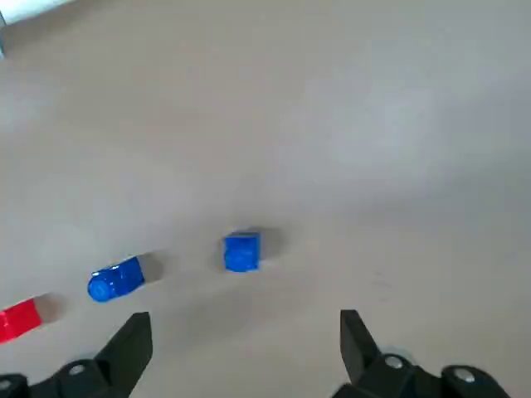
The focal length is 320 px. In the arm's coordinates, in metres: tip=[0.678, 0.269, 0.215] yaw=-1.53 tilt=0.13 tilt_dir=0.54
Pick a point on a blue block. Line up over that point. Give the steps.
Blue block: pixel (111, 282)
Spot straight below the gripper: (271, 247)
Offset right in the picture ≈ -0.155 m
Offset up in the picture ≈ -0.026 m
Picture right, in the arm's axes = (cos(yaw), sin(yaw)) = (cos(-1.53), sin(-1.53)) = (0.041, -0.999)
Picture up, in the arm's axes = (-sin(yaw), cos(yaw)) = (0.999, 0.041)
Move = offset right * picture right + offset up * picture up = -0.155 * (0.041, -0.999) + (-0.026) * (0.999, 0.041) = (-0.032, 0.154) m
Goal = tip + move = (0.678, 0.269) + (-0.032, 0.154) = (0.646, 0.423) m
Length of the move = sqrt((-0.032)^2 + 0.154^2) = 0.157 m
Lined up to begin with (within 0.02 m)? 0.157 >= 0.02, so no
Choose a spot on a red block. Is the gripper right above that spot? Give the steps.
Red block: pixel (21, 318)
Spot straight below the gripper: (271, 247)
Offset right in the picture ≈ -0.281 m
Offset up in the picture ≈ -0.077 m
Picture right, in the arm's axes = (cos(yaw), sin(yaw)) = (cos(-1.53), sin(-1.53)) = (0.041, -0.999)
Picture up, in the arm's axes = (-sin(yaw), cos(yaw)) = (0.999, 0.041)
Move = offset right * picture right + offset up * picture up = -0.281 * (0.041, -0.999) + (-0.077) * (0.999, 0.041) = (-0.088, 0.278) m
Goal = tip + move = (0.678, 0.269) + (-0.088, 0.278) = (0.590, 0.547) m
Length of the move = sqrt((-0.088)^2 + 0.278^2) = 0.292 m
Lined up (within 0.02 m)? 0.292 >= 0.02, so no
